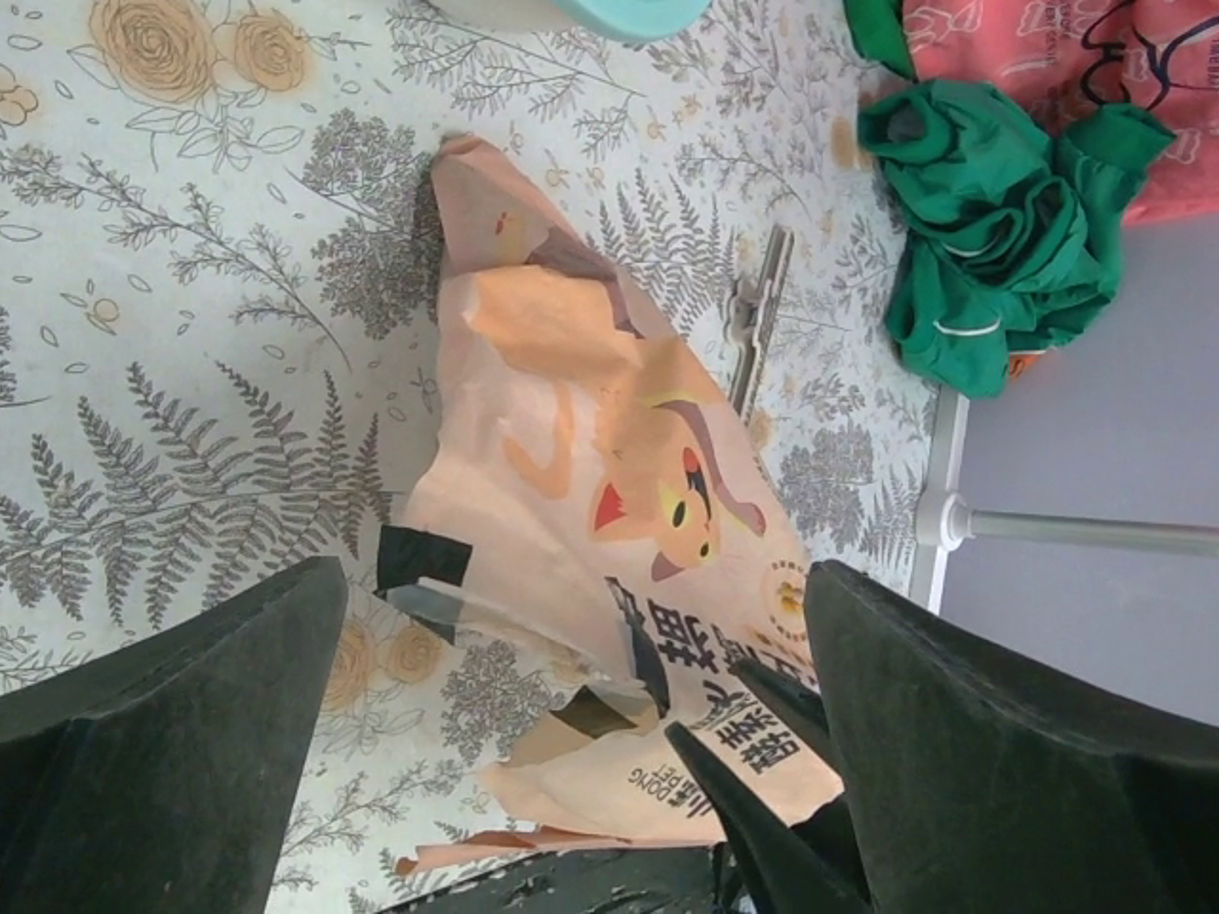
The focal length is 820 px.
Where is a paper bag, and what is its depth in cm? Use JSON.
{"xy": [574, 398], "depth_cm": 29.9}
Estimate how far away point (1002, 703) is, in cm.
8.1
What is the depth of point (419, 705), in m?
0.369
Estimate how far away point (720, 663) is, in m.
0.288
